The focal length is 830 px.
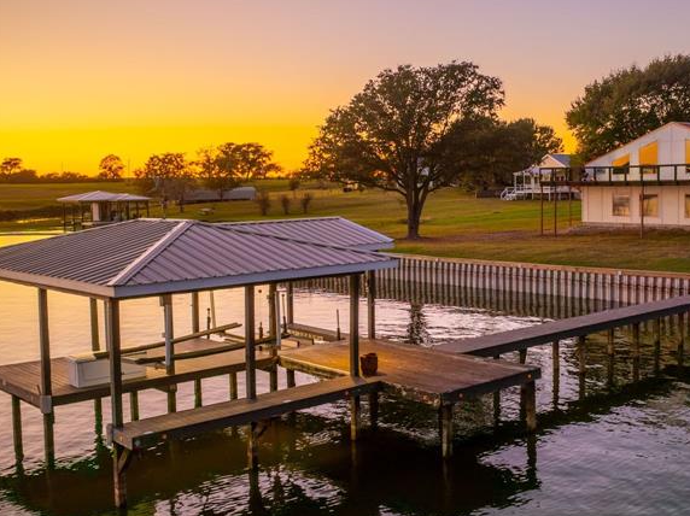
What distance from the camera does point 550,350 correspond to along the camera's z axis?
106 feet

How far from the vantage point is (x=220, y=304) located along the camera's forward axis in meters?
48.5

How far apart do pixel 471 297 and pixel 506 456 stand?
91.8ft

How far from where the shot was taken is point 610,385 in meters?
27.2

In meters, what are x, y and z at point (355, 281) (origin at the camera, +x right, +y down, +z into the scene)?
(0.26, 0.57, 20.05)

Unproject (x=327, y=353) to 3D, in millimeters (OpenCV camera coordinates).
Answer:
(-478, 2733, 23741)

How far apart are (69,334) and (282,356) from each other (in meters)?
19.7

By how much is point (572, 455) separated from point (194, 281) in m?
10.3

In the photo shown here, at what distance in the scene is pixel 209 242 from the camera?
65.1 feet

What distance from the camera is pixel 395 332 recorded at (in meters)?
37.9

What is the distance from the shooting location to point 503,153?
224 ft

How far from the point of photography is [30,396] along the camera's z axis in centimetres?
2131

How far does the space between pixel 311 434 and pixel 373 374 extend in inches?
109

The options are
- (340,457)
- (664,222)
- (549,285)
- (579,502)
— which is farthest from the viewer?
(664,222)

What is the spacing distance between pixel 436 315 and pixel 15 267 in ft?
82.6

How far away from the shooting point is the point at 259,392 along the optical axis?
27500mm

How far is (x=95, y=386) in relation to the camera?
21.1 m

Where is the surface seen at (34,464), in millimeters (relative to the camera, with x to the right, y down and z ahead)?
(-7558, 5064, 21016)

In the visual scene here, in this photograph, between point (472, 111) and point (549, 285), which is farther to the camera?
point (472, 111)

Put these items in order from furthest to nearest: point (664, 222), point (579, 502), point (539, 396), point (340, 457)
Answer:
point (664, 222) > point (539, 396) > point (340, 457) > point (579, 502)

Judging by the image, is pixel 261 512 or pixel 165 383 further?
pixel 165 383

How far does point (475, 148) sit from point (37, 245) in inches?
1940
